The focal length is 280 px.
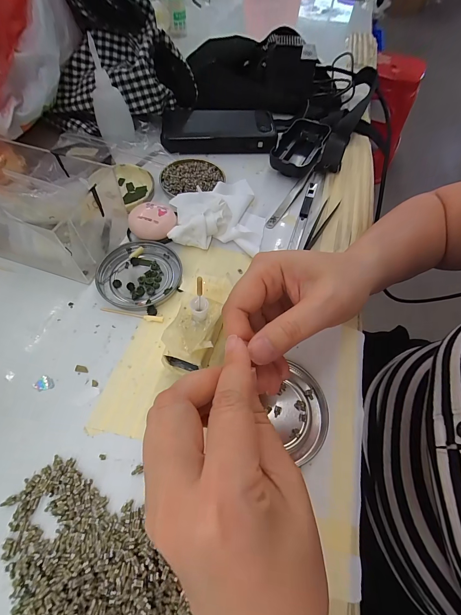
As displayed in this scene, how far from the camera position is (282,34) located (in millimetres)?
432

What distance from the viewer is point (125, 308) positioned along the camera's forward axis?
0.844 ft

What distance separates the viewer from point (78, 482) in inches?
7.34

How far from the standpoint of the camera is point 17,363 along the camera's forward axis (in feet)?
0.745

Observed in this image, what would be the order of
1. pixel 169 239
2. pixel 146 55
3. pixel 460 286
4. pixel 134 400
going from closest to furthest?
pixel 134 400 < pixel 169 239 < pixel 146 55 < pixel 460 286

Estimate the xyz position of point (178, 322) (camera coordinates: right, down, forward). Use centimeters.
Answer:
(-4.1, 1.2, 21.8)

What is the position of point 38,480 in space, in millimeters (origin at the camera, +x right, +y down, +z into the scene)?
(-128, 115, 185)

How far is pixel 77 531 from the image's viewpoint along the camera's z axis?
0.173 meters

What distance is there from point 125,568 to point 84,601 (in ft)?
0.077

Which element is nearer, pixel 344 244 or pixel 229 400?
pixel 229 400

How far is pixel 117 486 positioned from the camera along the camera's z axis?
0.618 ft

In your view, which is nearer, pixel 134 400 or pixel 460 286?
pixel 134 400

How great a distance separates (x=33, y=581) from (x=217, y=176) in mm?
381

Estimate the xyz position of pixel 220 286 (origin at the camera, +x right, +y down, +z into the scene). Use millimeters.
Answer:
(-9, -18, 234)

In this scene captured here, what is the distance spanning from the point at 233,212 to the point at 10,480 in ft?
0.976

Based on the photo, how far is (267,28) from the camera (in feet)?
3.386

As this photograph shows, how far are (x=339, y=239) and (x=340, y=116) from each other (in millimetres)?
222

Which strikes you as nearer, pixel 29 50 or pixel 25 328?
pixel 25 328

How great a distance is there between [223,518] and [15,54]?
466 millimetres

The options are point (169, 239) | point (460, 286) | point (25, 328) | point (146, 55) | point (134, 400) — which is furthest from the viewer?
point (460, 286)

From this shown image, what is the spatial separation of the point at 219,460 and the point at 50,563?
152 millimetres

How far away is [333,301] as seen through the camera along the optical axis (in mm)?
165

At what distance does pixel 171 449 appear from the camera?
109mm
